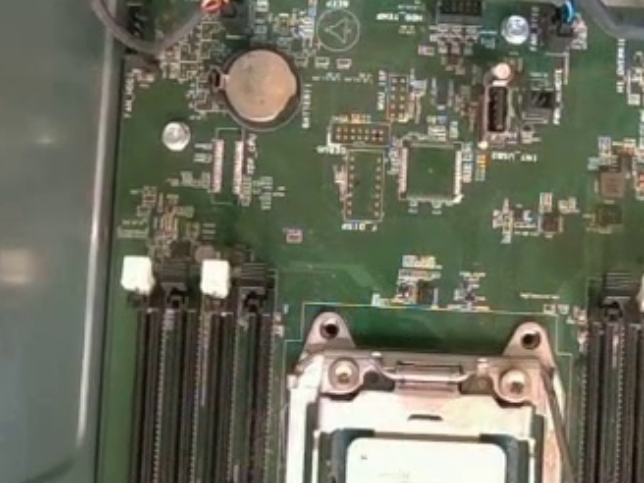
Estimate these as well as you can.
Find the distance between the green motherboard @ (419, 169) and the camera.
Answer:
21.9 cm
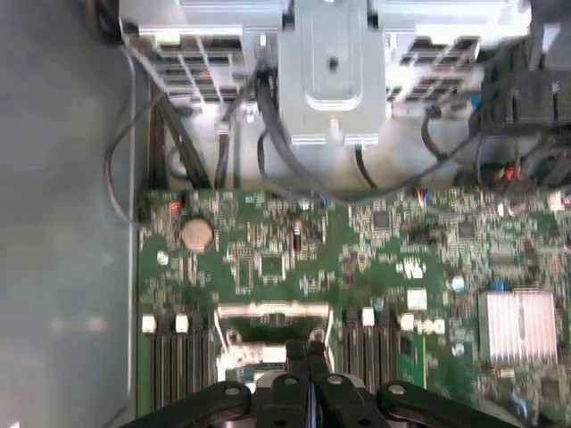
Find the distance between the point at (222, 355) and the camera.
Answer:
22.7 cm
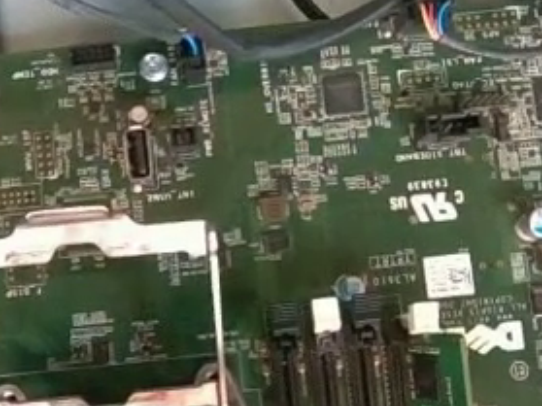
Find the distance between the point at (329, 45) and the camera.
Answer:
22.2 cm
